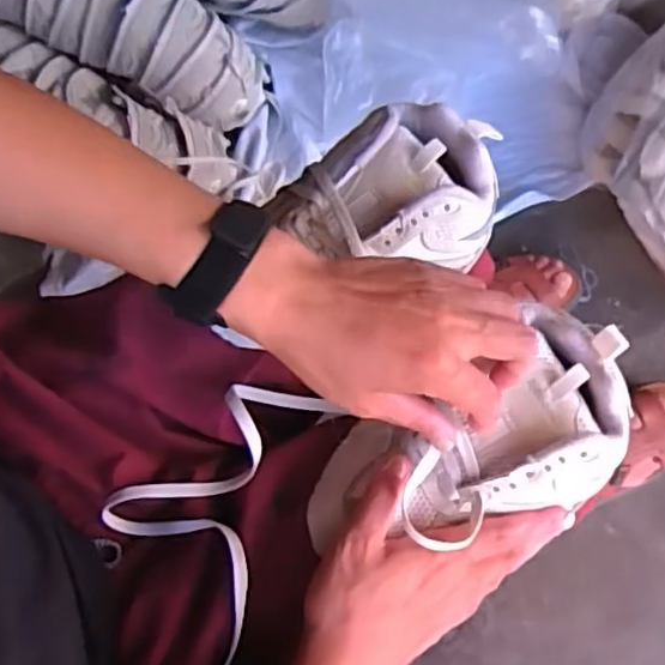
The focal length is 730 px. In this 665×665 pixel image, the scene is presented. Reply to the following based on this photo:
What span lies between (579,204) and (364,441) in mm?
659

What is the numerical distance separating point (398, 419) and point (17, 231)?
21.0 cm

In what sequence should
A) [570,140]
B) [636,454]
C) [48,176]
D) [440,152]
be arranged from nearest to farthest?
[48,176] → [440,152] → [636,454] → [570,140]

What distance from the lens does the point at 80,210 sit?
352 millimetres

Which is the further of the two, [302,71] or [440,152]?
[302,71]

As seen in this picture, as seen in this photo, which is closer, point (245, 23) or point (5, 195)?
point (5, 195)

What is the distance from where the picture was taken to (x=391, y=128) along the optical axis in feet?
1.562

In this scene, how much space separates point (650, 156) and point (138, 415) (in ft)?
2.249

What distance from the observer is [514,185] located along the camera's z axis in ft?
3.388

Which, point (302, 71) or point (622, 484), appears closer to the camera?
point (622, 484)

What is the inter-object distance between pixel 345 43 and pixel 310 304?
0.698 metres

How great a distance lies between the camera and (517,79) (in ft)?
3.369

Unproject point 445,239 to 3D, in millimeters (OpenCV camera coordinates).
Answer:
(74, -61, 470)

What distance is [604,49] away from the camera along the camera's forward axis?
1.070 meters

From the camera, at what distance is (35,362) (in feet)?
1.607

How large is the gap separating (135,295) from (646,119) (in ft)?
2.298

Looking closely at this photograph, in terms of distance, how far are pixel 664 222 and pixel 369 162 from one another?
53.0 centimetres

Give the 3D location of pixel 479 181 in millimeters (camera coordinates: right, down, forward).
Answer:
(101, -103, 488)

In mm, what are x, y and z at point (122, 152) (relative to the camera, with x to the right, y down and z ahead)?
(-99, -86, 360)

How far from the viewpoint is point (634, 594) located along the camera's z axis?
852 millimetres

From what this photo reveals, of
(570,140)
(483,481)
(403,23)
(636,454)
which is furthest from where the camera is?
(570,140)

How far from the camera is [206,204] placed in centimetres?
36.4

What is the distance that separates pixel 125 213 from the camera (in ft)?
1.163
